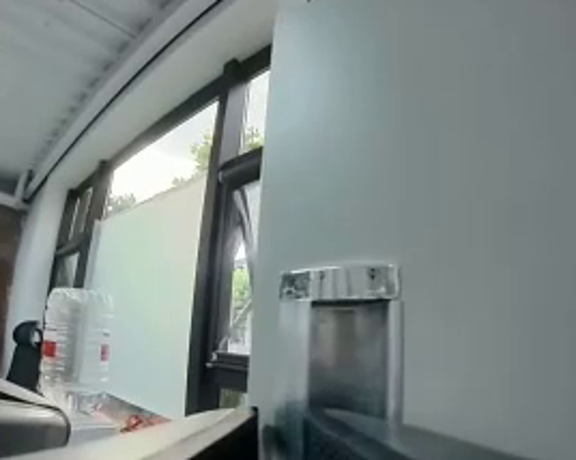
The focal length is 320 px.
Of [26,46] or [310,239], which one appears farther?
[26,46]

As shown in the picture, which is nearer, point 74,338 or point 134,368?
point 74,338

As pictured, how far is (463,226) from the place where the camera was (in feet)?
0.323

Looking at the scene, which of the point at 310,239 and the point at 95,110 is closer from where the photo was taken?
the point at 310,239

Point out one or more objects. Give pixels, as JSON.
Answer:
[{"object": "locker door", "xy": [566, 222]}]

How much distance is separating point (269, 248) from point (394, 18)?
114mm

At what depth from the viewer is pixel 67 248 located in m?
2.702

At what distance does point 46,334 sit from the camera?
95.3cm

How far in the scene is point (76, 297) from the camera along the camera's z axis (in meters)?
1.044

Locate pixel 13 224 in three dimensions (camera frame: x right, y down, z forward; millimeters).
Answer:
(-3315, -96, 3246)

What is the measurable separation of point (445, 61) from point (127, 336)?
2.071 m

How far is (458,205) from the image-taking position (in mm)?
101

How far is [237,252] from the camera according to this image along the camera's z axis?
1.365m

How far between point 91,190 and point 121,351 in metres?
1.731

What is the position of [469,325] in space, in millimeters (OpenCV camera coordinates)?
(57, 30, 92)

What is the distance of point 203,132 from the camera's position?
1.747 m

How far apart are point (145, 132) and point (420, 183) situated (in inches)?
96.76

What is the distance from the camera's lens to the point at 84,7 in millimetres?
1480
